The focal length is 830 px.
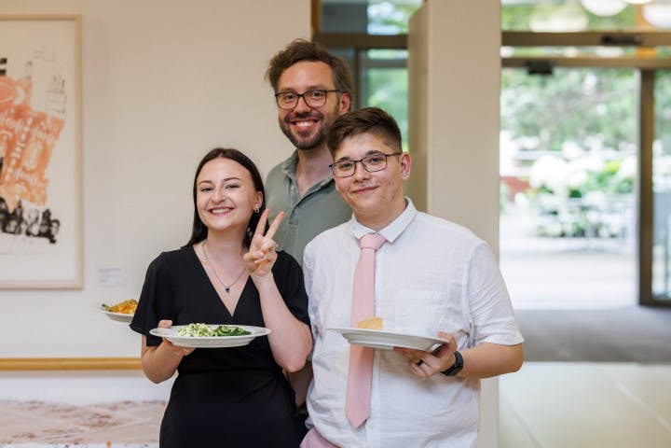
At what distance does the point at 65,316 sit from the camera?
3.59m

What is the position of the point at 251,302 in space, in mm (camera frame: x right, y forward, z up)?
(-203, 2002, -189)

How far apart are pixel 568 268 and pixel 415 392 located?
10.4 m

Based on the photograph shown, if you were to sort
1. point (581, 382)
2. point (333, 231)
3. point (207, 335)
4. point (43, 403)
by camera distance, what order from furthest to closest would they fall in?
point (581, 382) > point (43, 403) > point (333, 231) > point (207, 335)

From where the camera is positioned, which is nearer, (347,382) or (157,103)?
(347,382)

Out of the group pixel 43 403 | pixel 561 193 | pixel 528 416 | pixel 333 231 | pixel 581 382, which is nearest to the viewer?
pixel 333 231

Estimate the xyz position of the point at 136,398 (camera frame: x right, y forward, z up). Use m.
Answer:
(-0.85, 3.54, -0.74)

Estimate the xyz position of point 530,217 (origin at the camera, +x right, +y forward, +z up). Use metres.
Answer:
(2.75, 11.70, 0.10)

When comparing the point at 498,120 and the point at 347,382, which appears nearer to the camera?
the point at 347,382

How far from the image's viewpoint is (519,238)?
39.5 ft

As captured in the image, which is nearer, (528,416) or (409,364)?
(409,364)

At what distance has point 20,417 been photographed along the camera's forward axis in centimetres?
322

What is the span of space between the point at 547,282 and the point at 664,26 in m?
4.26

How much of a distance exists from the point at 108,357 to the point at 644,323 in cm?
640

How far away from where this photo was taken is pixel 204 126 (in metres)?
3.57

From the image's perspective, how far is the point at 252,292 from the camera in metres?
2.02

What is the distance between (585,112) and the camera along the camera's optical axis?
33.4 ft

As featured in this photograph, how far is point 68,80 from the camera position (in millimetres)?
3543

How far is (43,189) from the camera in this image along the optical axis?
11.7 ft

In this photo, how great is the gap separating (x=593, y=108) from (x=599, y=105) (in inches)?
4.9

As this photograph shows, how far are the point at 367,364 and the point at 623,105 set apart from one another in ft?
28.4

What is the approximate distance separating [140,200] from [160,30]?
2.39ft

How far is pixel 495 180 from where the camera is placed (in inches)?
138
